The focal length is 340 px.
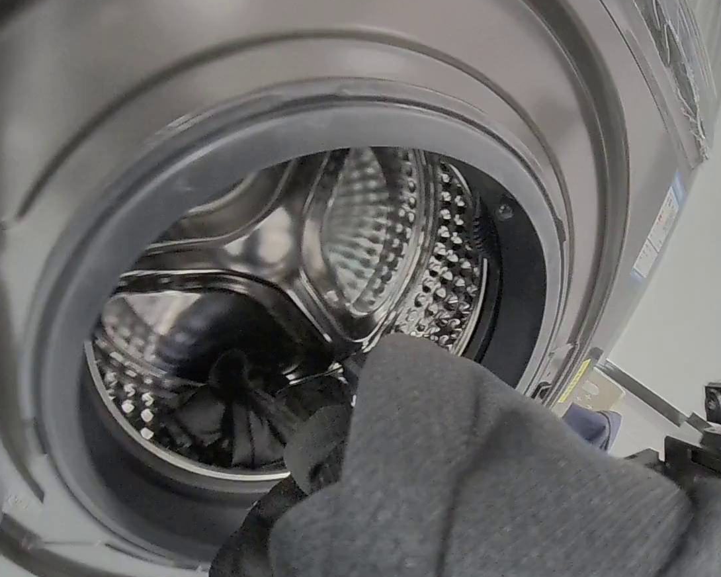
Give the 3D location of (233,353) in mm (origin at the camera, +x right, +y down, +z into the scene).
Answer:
(-149, 74, 389)

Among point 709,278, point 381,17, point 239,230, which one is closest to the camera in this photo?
point 381,17

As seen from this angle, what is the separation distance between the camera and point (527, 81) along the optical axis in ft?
0.448

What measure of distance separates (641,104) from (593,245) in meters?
0.103

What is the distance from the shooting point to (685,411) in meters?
1.553

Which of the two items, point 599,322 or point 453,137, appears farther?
point 599,322

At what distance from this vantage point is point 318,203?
0.412 metres

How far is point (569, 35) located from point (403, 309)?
1.474ft

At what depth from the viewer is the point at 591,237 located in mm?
210

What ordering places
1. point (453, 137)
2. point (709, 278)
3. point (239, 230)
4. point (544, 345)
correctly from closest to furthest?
point (453, 137), point (544, 345), point (239, 230), point (709, 278)

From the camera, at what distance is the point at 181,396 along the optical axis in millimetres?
415

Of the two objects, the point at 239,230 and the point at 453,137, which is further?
the point at 239,230

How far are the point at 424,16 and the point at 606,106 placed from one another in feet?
0.409

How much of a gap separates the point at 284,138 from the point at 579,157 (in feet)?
0.552

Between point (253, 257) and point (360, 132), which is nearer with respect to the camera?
point (360, 132)

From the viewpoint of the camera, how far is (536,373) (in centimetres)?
25.3

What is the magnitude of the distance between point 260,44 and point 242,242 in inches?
12.63

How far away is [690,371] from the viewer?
155.1 centimetres

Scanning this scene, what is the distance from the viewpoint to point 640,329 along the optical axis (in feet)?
6.015

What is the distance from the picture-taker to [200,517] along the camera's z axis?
0.680 feet

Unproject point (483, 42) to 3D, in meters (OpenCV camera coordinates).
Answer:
(0.048, -0.104, 0.120)

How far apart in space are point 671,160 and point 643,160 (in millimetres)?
63

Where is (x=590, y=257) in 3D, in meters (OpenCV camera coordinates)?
(0.168, -0.025, 0.220)
